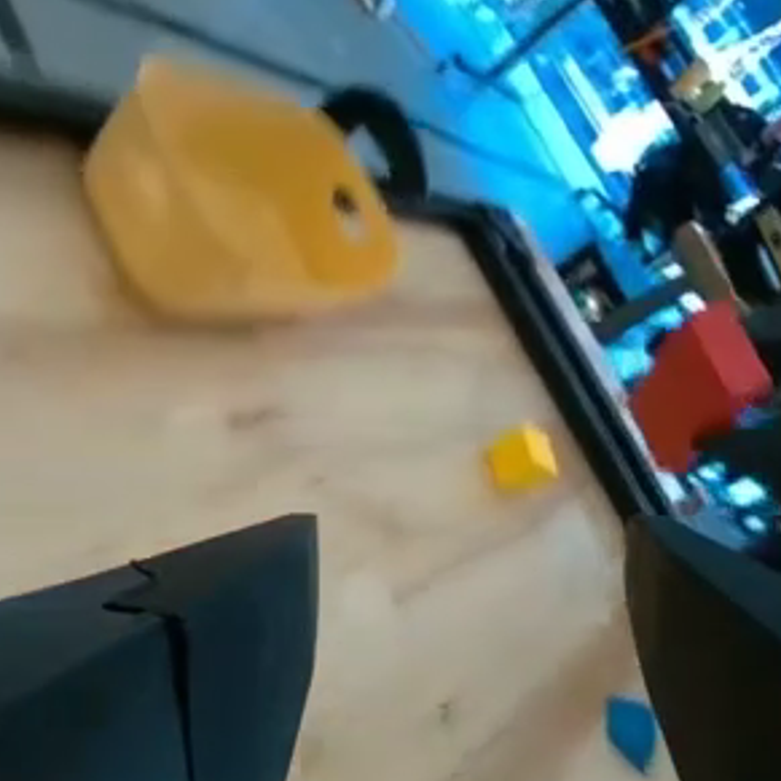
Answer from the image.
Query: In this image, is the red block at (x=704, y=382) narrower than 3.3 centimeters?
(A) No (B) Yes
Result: A
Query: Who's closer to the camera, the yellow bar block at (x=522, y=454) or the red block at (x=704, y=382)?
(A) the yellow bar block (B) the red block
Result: B
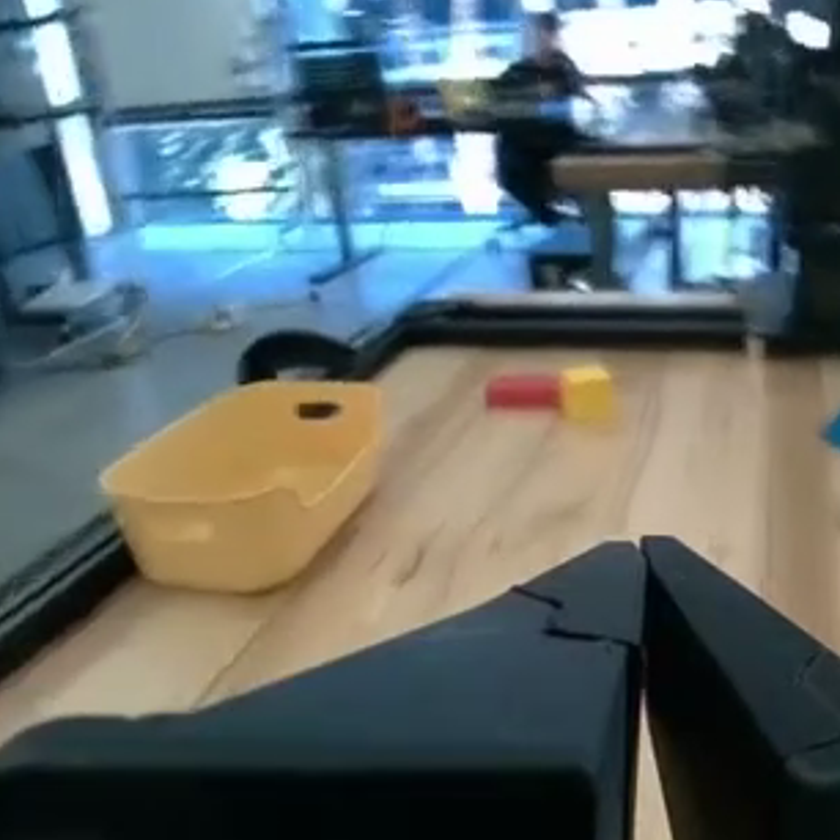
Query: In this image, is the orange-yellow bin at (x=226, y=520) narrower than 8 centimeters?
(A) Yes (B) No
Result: B
